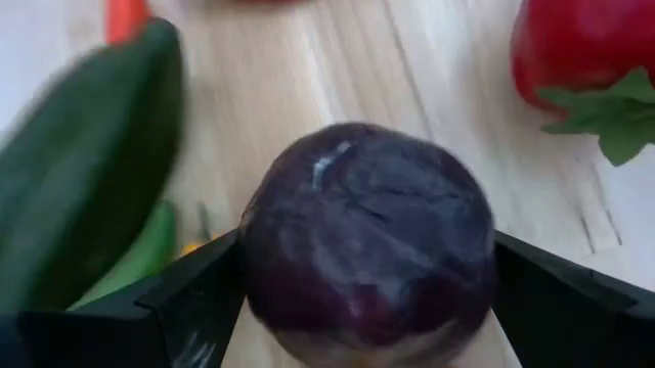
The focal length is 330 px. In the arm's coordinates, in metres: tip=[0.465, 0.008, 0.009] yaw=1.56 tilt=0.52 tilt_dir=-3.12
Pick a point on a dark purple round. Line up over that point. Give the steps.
Dark purple round: at (369, 245)
Spot straight below the gripper: (363, 242)
Error right in the picture ≈ -0.002 m
Error up in the picture ≈ 0.000 m
Picture right, in the arm's axes = (cos(yaw), sin(yaw)) = (cos(1.56), sin(1.56)) = (0.011, 1.000)
Picture up, in the arm's axes = (-sin(yaw), cos(yaw)) = (-1.000, 0.011)
Move = error right × picture right + error up × picture up = -0.002 × (0.011, 1.000) + 0.000 × (-1.000, 0.011) = (0.000, -0.002) m
Goal = tip + move = (0.465, 0.008) + (0.000, -0.002) = (0.465, 0.006) m
Length of the move = √(0.000² + (-0.002)²) = 0.002 m
Lined up to begin with (within 0.02 m)? 0.002 < 0.02, so yes
